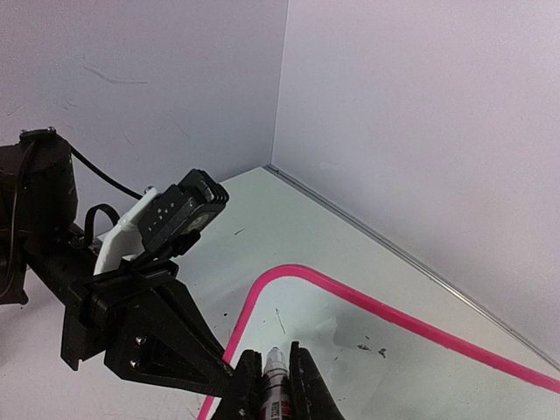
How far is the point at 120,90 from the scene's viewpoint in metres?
0.433

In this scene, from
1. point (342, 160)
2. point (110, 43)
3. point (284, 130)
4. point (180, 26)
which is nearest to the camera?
point (110, 43)

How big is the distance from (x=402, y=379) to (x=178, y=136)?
1.831ft

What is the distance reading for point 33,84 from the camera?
12.67 inches

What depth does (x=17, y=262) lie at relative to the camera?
17.2cm

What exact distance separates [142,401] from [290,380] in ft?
1.134

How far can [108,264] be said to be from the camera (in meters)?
0.172

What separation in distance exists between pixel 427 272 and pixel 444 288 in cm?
4.9

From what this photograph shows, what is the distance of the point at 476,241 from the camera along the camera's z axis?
45.0 cm

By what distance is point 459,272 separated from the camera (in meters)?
0.496

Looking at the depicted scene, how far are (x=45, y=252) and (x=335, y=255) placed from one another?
0.459 m

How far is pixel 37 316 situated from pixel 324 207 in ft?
1.983

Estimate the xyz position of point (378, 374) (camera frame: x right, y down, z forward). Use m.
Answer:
(0.054, 0.086, 0.135)

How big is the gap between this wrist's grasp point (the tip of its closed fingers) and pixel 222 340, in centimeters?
32.8

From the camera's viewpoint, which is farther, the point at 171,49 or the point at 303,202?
the point at 303,202

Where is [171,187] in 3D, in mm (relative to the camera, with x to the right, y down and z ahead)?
(-59, -13, 167)

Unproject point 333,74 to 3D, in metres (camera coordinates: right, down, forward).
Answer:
(0.119, -0.270, 0.551)

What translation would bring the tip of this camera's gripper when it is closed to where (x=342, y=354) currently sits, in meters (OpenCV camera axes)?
(0.034, 0.024, 0.049)

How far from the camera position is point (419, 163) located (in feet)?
1.606

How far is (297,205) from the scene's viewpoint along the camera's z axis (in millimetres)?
648

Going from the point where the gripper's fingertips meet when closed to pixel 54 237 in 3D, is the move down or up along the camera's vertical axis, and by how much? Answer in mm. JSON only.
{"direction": "up", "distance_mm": 31}

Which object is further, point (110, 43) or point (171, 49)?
point (171, 49)

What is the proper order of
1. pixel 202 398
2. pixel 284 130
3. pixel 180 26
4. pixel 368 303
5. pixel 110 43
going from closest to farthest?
pixel 368 303 → pixel 202 398 → pixel 110 43 → pixel 180 26 → pixel 284 130

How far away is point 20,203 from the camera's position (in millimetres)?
154

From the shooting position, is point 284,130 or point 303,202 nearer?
point 303,202

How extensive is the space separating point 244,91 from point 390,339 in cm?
59.4

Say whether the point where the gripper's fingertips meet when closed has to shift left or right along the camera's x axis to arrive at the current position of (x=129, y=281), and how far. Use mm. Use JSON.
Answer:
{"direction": "left", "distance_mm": 93}
